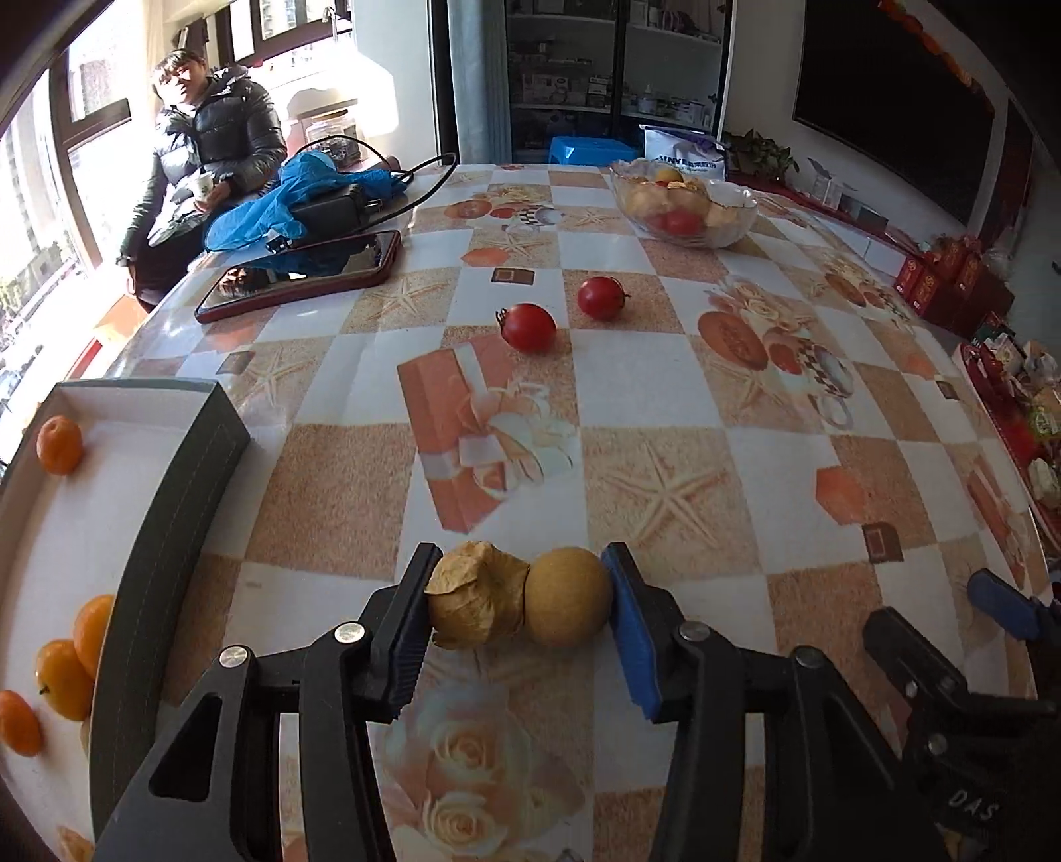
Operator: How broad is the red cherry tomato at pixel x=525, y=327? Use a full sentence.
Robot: The real width of the red cherry tomato at pixel x=525, y=327 is roughly 2.5 cm.
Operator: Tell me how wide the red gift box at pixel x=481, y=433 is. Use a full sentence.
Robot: The width across the red gift box at pixel x=481, y=433 works out to 5.5 cm.
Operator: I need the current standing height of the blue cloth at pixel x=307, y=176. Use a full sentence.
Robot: The blue cloth at pixel x=307, y=176 rises 7.0 cm from the table.
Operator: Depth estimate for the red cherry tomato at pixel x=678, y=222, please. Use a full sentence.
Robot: From the lens, the red cherry tomato at pixel x=678, y=222 is about 24.6 cm away.
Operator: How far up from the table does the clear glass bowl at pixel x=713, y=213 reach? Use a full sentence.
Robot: As it sits, the clear glass bowl at pixel x=713, y=213 is 4.6 cm tall.
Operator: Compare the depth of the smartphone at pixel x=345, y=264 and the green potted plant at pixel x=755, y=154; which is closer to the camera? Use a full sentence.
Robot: Of the green potted plant at pixel x=755, y=154 and the smartphone at pixel x=345, y=264, the one nearer the lens is the smartphone.
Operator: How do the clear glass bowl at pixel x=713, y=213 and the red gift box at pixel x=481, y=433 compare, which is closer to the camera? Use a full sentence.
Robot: Comparing the clear glass bowl at pixel x=713, y=213 with the red gift box at pixel x=481, y=433, the nearer to the camera is the red gift box.
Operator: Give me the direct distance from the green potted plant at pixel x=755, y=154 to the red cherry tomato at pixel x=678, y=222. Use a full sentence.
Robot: The straight-line distance between the green potted plant at pixel x=755, y=154 and the red cherry tomato at pixel x=678, y=222 is 192.2 cm.
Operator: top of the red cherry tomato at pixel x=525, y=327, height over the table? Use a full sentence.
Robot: The top of the red cherry tomato at pixel x=525, y=327 is 2.0 cm above the table.
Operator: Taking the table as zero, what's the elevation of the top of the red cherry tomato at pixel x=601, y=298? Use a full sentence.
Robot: Measured up from the table, the highest point of the red cherry tomato at pixel x=601, y=298 is at 1.9 cm.
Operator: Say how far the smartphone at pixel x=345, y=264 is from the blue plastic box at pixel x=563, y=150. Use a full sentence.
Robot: In the real scene, the smartphone at pixel x=345, y=264 and the blue plastic box at pixel x=563, y=150 are separated by 122.1 cm, point to point.
